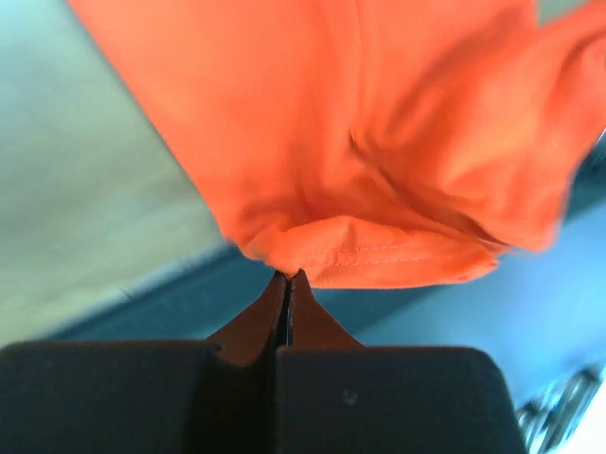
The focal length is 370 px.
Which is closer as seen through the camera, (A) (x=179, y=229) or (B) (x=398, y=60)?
(B) (x=398, y=60)

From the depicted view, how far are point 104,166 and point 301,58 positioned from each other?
0.096 meters

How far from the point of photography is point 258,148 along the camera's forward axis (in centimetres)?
17.0

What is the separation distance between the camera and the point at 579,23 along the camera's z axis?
0.181m

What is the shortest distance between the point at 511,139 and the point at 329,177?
85mm

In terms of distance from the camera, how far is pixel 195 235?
0.193 meters

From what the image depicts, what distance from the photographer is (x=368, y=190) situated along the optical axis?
0.615 ft

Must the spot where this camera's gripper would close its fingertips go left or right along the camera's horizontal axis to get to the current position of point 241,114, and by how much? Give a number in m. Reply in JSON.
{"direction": "left", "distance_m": 0.021}

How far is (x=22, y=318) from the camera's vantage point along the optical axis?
0.181 m

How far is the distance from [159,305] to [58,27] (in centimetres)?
13.8

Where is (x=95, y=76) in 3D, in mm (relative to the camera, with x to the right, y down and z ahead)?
(-80, -59, 139)

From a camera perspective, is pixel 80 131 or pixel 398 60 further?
pixel 398 60

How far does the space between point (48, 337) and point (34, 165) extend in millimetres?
98

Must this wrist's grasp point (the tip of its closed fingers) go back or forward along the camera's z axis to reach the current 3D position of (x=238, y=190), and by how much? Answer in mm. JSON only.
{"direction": "forward", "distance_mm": 29}

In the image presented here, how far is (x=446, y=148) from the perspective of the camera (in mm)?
169

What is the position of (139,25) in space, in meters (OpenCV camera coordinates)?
(-0.059, -0.074, 0.131)

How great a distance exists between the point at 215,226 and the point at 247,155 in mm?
45

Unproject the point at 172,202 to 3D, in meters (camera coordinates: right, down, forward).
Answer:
(-0.064, -0.014, 0.178)

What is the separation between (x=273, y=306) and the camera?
10.2 centimetres

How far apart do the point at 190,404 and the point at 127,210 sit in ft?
0.511

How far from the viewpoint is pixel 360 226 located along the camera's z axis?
152 millimetres

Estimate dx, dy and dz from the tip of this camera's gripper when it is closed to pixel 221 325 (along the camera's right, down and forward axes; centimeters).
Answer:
(-4.6, 4.0, 8.1)

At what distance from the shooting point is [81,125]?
14.6cm

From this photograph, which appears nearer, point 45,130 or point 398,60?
point 45,130

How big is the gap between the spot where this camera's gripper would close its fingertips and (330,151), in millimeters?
64

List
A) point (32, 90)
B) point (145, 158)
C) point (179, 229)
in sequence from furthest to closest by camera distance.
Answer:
1. point (179, 229)
2. point (145, 158)
3. point (32, 90)

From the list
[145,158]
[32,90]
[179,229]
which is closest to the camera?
[32,90]
